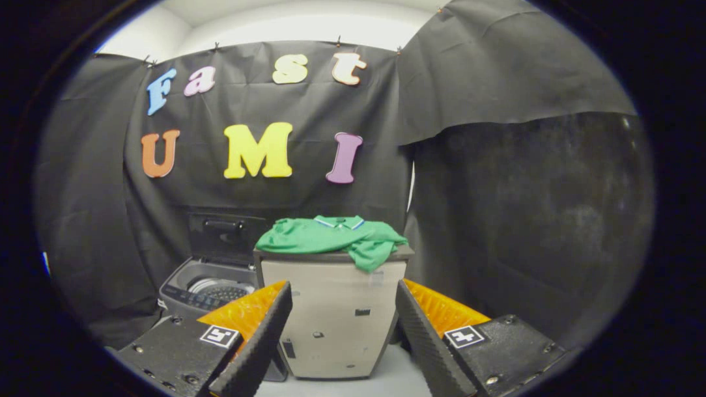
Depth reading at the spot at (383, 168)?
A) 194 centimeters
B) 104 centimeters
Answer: B) 104 centimeters
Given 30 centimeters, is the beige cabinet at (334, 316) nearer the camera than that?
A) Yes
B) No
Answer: B) No
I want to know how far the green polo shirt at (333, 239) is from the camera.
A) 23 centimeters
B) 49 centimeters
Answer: B) 49 centimeters
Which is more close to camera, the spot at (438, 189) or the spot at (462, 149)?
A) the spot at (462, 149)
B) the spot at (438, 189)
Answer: A) the spot at (462, 149)
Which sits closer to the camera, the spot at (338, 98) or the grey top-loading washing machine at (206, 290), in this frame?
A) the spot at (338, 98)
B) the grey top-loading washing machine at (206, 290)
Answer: B) the grey top-loading washing machine at (206, 290)
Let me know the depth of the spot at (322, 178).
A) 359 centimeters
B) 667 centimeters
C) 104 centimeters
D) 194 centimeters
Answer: C) 104 centimeters
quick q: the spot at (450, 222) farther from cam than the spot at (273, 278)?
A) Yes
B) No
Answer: A) Yes
